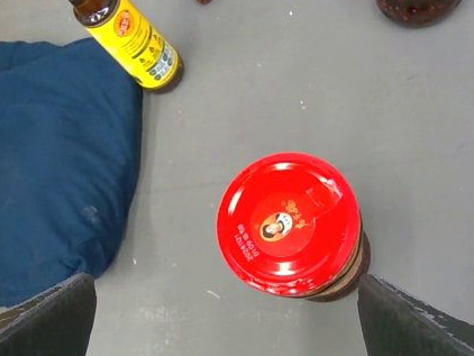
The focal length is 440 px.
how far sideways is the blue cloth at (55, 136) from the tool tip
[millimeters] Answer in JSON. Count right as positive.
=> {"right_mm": -152}
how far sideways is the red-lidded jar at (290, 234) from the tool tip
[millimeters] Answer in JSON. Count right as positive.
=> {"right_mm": 28}
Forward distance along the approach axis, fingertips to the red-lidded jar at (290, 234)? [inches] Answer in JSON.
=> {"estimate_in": 1.6}
